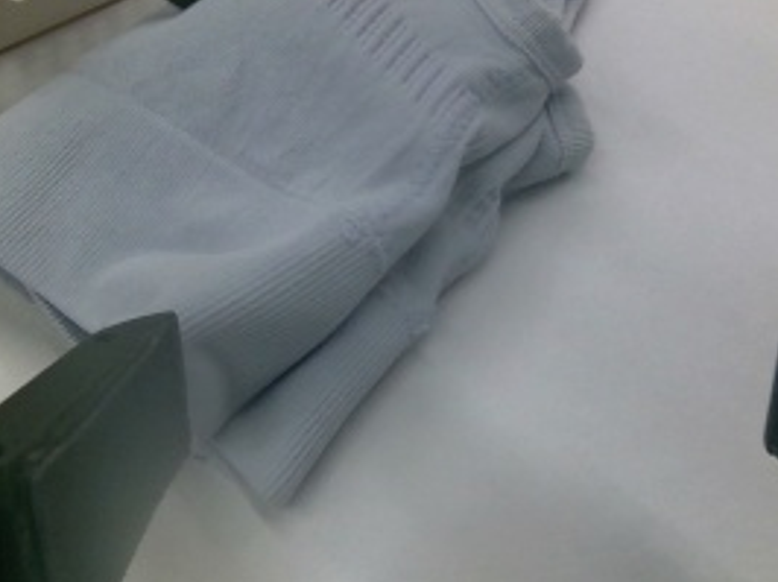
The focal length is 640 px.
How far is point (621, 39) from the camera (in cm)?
24.1
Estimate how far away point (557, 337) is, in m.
0.16
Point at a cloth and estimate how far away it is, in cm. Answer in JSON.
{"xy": [188, 185], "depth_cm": 16.1}
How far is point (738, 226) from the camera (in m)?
0.18
